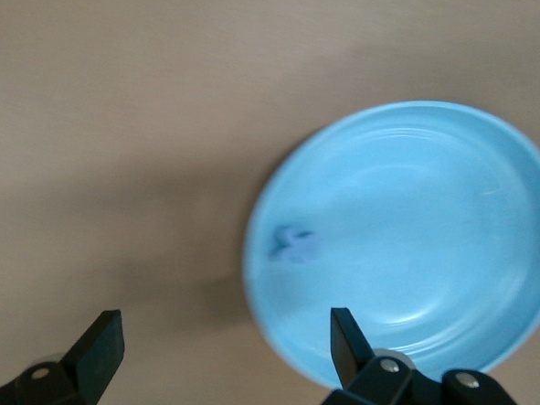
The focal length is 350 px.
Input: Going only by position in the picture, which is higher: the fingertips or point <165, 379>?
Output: The fingertips.
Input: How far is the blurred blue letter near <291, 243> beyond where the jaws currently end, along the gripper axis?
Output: 69 mm.
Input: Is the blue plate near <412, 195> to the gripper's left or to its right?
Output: Right.
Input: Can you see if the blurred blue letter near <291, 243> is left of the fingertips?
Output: No.
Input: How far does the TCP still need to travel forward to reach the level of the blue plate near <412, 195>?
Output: 72 mm.
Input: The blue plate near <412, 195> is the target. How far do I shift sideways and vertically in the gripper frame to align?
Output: Right: 118 mm; up: 46 mm.
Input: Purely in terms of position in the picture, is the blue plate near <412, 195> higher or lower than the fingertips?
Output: Higher.
